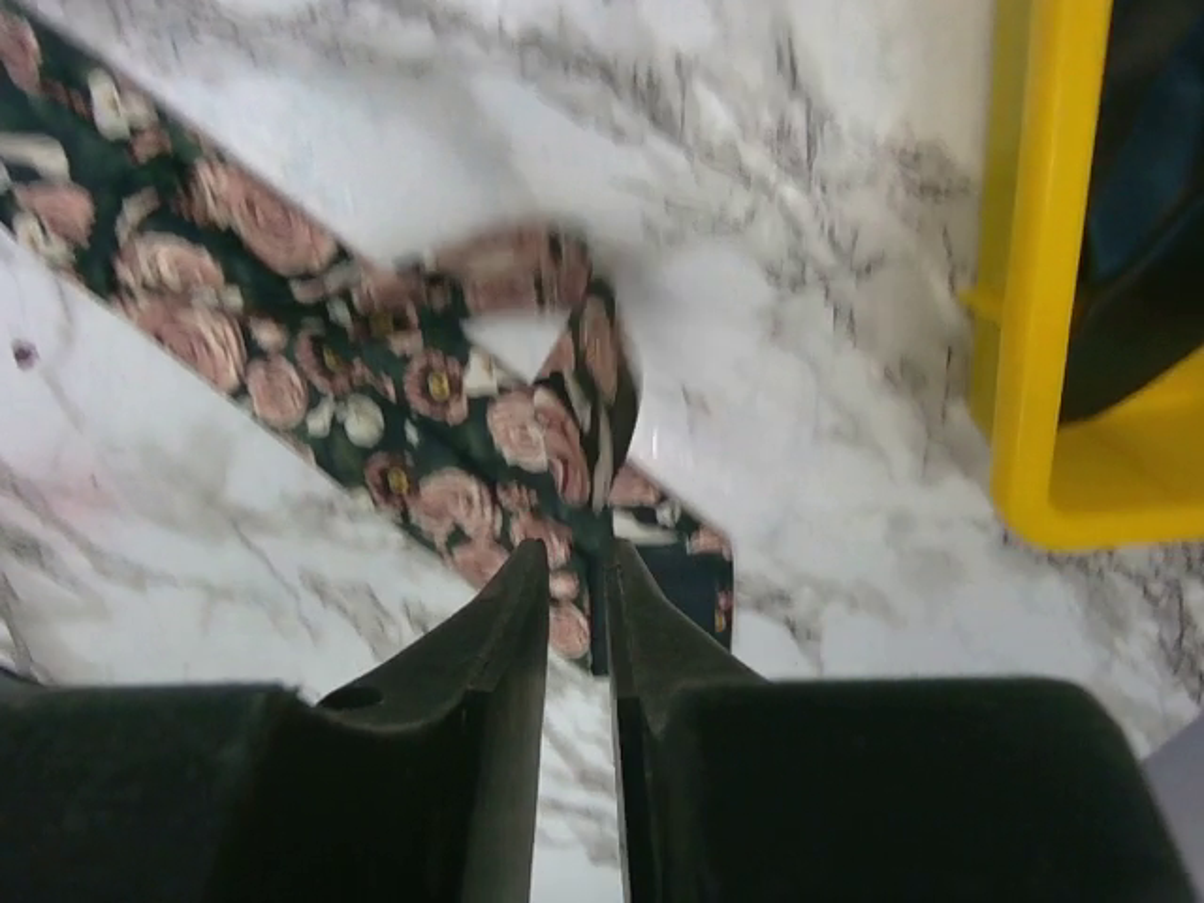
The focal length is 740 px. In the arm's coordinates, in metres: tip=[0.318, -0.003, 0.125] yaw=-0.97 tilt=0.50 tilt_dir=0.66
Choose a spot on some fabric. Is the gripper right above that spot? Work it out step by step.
Fabric: at (345, 352)
Going straight down, the gripper lands at: (599, 394)
Gap right in the picture: about -0.086 m
Gap up in the picture: about 0.016 m
Picture right, in the arm's axes = (cos(yaw), sin(yaw)) = (cos(-0.97), sin(-0.97)) = (0.565, -0.825)
Picture up, in the arm's axes = (-sin(yaw), cos(yaw)) = (0.825, 0.565)
Move = gap right * picture right + gap up * picture up = -0.086 * (0.565, -0.825) + 0.016 * (0.825, 0.565) = (-0.035, 0.080) m
New position = tip + move = (0.318, -0.003) + (-0.035, 0.080) = (0.283, 0.077) m
Distance to move = sqrt((-0.035)^2 + 0.080^2) = 0.087 m
Lined up (within 0.02 m)? 0.087 >= 0.02, so no
